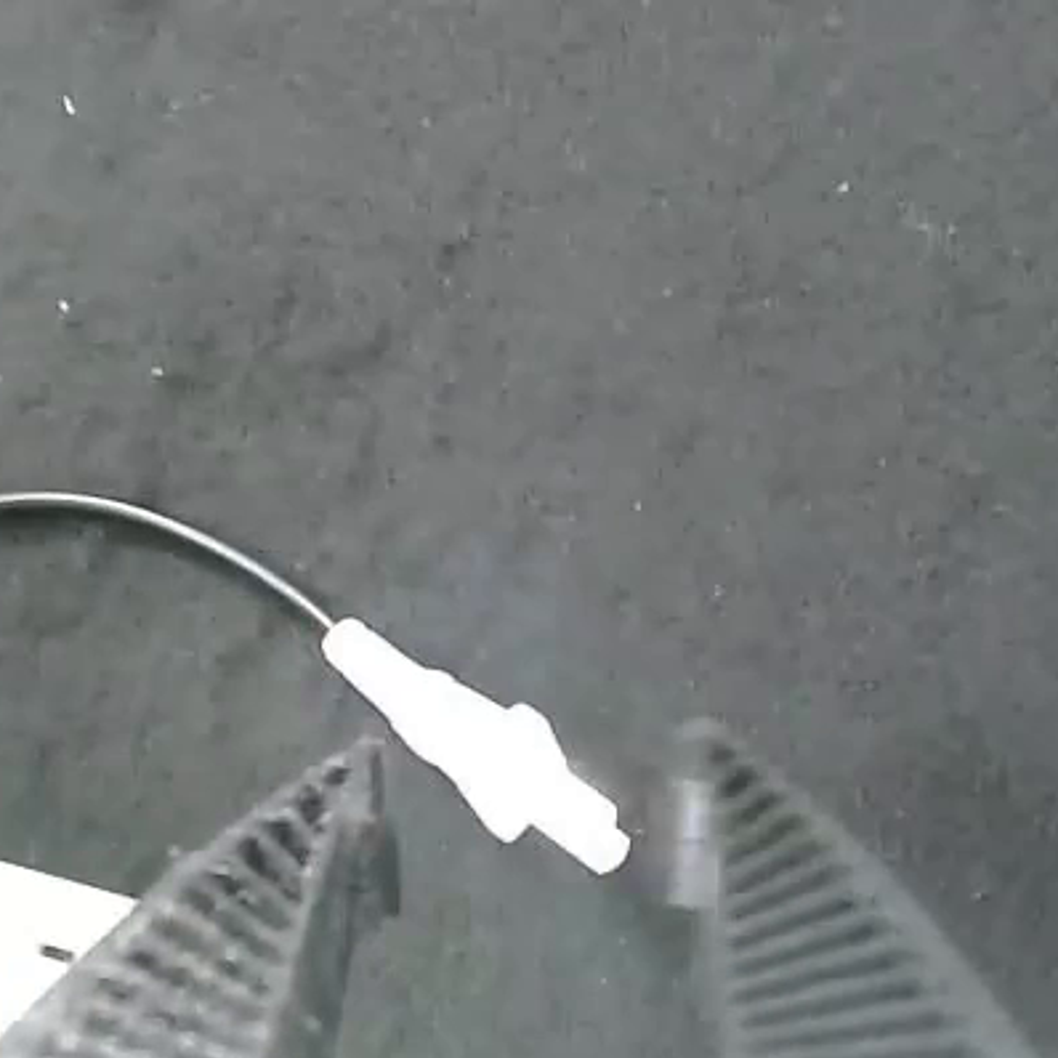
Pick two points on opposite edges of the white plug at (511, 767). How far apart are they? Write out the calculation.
Real span ≈ 4.8 cm
Opposite edges: (391, 643), (609, 869)
Span in the image = √((609 - 391)² + (869 - 643)²) = 314 px
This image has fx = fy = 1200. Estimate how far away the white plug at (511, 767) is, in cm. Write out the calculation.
Depth = focal length · real span / span in the image = 1200 · 4.8 / 314 = 18.3 cm
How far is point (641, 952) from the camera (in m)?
0.169
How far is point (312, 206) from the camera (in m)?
0.217
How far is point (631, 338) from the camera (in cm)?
20.3
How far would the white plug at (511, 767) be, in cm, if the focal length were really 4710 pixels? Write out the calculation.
Depth = focal length · real span / span in the image = 4710 · 4.8 / 314 = 72.0 cm
